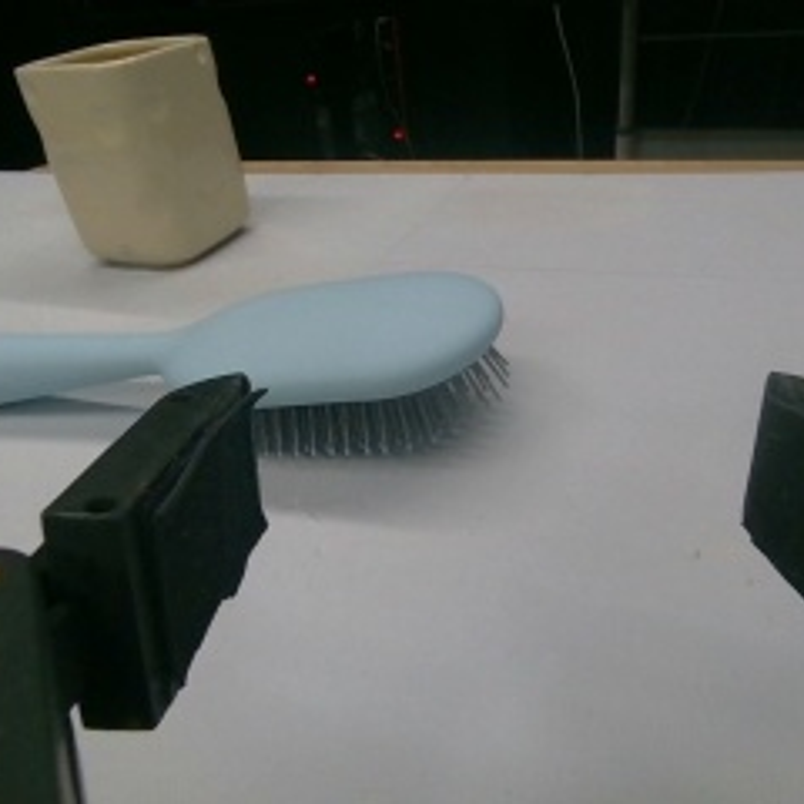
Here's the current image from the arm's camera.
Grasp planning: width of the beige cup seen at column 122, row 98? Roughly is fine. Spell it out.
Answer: ten centimetres
